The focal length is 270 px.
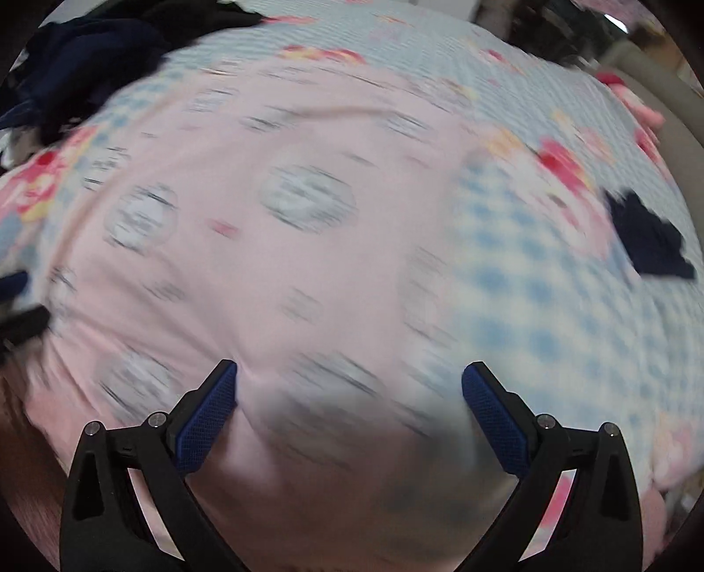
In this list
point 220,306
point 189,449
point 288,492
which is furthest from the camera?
point 220,306

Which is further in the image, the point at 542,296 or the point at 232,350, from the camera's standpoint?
the point at 542,296

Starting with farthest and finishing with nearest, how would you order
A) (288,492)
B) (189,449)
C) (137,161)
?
(137,161), (288,492), (189,449)

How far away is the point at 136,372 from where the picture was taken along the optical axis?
88 mm

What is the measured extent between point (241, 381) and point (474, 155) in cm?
22.3

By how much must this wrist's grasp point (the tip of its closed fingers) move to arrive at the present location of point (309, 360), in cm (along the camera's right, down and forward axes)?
(-1.6, -0.8, -2.8)

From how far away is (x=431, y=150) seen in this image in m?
0.174

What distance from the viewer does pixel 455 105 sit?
22.4 centimetres

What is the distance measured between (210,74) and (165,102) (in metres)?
0.070

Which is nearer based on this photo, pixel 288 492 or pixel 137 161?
pixel 288 492

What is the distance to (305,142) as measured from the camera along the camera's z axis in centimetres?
15.3

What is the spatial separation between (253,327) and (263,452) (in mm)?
50

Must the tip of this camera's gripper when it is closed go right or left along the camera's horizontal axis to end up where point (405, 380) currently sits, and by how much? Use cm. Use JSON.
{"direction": "right", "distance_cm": 2.2}

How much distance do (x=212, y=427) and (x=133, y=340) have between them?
5.8cm

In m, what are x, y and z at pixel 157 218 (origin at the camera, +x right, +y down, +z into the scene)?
(-0.101, -0.036, 0.114)

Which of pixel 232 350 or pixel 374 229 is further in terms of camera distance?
pixel 374 229

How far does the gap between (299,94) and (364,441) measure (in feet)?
0.792

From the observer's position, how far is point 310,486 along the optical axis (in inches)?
3.30

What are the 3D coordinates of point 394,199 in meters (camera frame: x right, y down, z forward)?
(0.025, -0.049, 0.144)

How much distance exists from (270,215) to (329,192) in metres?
0.034

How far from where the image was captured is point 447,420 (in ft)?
0.325

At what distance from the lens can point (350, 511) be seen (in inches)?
3.18

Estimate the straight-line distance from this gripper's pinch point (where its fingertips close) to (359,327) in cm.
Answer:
2.7

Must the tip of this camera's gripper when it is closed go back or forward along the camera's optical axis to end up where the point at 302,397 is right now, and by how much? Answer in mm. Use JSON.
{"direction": "back", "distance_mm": 32}

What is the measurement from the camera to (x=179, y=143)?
0.141 metres

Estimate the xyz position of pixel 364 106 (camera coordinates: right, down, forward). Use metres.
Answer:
(0.012, -0.147, 0.184)

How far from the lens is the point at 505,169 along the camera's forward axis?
0.605 feet
